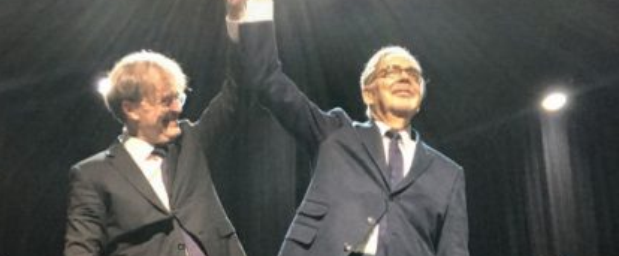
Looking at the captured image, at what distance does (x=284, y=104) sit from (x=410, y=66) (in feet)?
1.91

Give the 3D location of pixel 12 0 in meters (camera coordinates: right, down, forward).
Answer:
(-2.71, -1.16, 7.14)

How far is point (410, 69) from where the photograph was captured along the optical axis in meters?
2.96

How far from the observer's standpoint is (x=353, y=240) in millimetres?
2454

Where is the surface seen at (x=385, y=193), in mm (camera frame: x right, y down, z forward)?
(248, 217, 2611)

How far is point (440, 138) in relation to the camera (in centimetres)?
952

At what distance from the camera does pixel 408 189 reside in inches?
104

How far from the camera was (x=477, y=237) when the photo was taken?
9.22 m

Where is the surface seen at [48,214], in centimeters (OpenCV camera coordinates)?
(-273, 91, 814)

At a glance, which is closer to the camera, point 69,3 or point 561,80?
point 69,3

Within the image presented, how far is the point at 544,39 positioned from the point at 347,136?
5.93 metres

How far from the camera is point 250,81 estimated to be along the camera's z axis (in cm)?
256

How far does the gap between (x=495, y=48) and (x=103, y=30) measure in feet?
13.2

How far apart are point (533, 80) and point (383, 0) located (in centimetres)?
219

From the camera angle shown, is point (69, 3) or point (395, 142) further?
point (69, 3)

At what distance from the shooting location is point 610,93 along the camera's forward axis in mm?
8506

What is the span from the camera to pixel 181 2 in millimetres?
7439

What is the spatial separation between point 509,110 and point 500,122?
204 millimetres

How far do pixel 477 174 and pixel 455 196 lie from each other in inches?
268

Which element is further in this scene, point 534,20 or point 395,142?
point 534,20

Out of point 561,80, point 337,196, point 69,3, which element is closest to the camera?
point 337,196

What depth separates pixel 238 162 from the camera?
7986mm

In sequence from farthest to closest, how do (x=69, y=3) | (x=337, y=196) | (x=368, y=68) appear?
(x=69, y=3) → (x=368, y=68) → (x=337, y=196)
